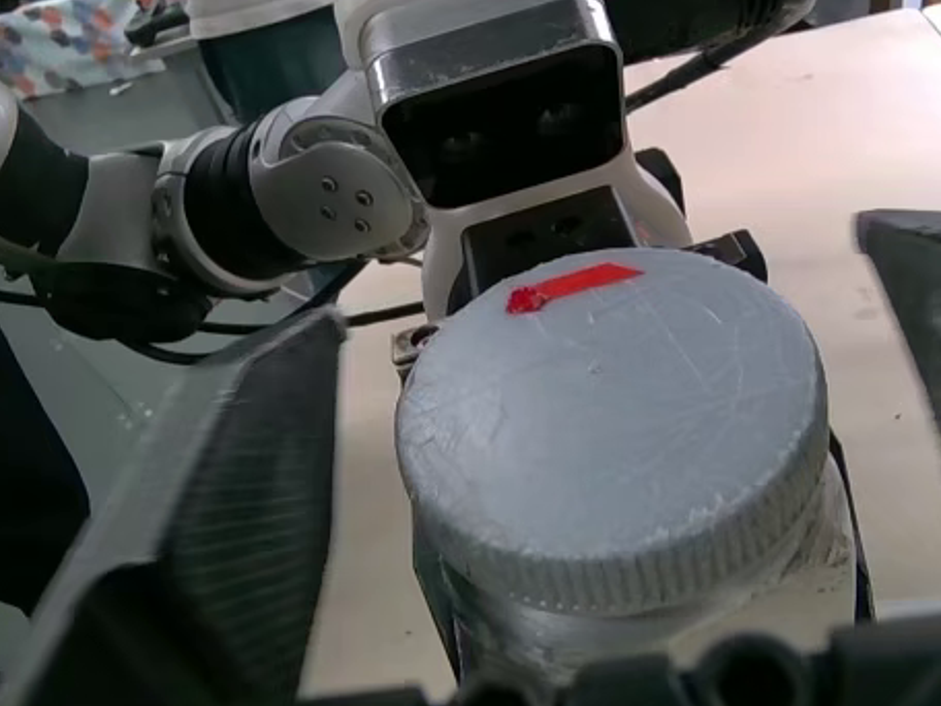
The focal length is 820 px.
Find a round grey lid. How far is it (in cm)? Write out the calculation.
Location: (611, 448)
Opposite edges: (397, 446), (825, 417)
Apparent span = √((825 − 397)² + (446 − 417)²) = 429 px
Real span ≈ 4.5 cm
Depth = focal length × real span ÷ apparent span = 820 × 4.5 ÷ 429 = 8.6 cm
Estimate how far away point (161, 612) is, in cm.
6.5
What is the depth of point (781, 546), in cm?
7.8
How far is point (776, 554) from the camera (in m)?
0.078
